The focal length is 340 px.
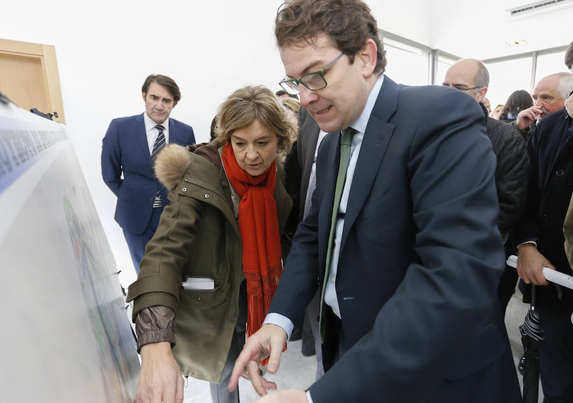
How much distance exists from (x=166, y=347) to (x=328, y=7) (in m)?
0.82

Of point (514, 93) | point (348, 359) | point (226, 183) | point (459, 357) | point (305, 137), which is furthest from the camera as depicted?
point (514, 93)

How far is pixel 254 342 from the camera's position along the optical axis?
765 millimetres

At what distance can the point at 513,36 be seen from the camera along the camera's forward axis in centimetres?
588

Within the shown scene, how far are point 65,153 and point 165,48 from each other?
2.57 meters

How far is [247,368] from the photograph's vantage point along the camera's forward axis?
30.3 inches

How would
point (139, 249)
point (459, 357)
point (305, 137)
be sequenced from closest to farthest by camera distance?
point (459, 357) → point (305, 137) → point (139, 249)

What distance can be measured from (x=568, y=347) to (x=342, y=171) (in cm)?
133

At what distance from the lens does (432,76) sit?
6.30 m

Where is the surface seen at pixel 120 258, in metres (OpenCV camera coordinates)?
(-1.54, 0.53, 3.14)

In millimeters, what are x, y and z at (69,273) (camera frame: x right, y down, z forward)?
(-288, 95, 450)

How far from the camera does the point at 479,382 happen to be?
2.43 feet

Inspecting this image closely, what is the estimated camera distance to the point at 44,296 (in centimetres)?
31

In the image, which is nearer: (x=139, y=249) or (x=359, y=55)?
(x=359, y=55)

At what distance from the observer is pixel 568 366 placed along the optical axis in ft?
4.54

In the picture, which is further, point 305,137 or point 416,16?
point 416,16

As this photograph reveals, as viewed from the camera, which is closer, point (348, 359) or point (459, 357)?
point (348, 359)

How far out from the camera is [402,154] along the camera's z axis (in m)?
0.64

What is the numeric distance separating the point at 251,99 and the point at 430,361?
100 centimetres

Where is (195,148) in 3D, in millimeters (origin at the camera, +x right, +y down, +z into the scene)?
(-352, -202, 1307)

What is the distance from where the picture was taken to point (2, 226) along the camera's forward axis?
234 mm

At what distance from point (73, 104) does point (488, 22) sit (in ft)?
21.3

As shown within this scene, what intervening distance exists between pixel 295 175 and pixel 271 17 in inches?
113
